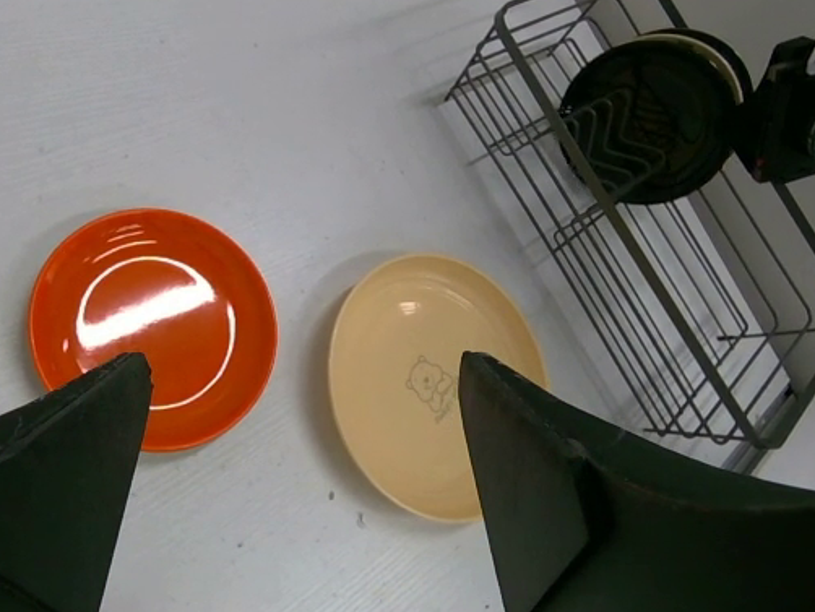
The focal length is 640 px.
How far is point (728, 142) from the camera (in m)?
0.524
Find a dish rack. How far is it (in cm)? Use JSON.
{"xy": [729, 343], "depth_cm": 67.2}
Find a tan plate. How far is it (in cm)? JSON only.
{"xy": [422, 310], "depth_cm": 49.7}
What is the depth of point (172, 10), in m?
0.481
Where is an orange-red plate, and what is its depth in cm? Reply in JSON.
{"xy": [151, 283], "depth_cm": 40.6}
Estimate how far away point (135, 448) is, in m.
0.141
